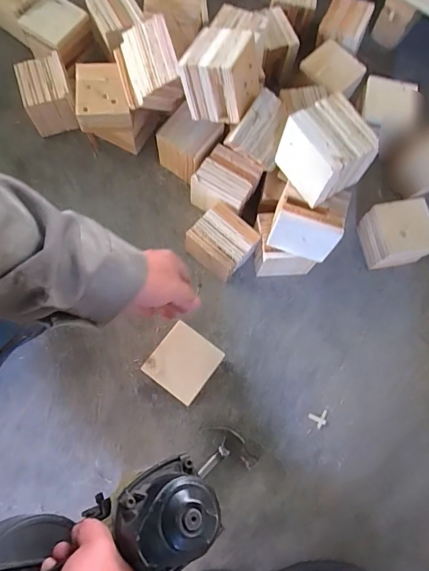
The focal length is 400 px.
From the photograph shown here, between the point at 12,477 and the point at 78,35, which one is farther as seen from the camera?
the point at 78,35

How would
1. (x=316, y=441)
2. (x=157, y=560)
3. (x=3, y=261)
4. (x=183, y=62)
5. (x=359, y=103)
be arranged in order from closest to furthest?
(x=3, y=261) < (x=157, y=560) < (x=183, y=62) < (x=316, y=441) < (x=359, y=103)

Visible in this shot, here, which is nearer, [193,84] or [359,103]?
[193,84]

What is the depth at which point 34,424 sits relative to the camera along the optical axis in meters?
0.618

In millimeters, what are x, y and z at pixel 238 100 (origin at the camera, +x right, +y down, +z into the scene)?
(36, -282, 604)

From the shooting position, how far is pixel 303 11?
0.811 metres

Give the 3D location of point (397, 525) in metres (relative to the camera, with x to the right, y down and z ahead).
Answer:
(0.280, 0.368, 0.610)

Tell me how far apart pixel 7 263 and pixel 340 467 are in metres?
0.566

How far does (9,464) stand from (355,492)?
0.530m

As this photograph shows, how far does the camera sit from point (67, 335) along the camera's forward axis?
0.644 metres

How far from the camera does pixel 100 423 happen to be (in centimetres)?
62.7

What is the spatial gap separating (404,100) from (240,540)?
32.08 inches

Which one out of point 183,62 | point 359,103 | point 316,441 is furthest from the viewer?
point 359,103

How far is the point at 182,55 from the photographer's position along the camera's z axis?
58.0cm

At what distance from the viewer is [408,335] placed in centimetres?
69.5

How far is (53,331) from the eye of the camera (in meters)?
0.648

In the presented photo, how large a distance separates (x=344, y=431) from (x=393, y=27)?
84.4 centimetres

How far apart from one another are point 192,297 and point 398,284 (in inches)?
17.03

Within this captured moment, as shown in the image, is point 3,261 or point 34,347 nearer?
point 3,261

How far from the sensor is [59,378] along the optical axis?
636 mm

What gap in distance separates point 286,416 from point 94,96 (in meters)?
0.610

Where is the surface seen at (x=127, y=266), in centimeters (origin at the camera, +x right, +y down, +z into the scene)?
(-8.9, -1.9, 40.7)

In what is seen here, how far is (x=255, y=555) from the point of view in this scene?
58.7 cm
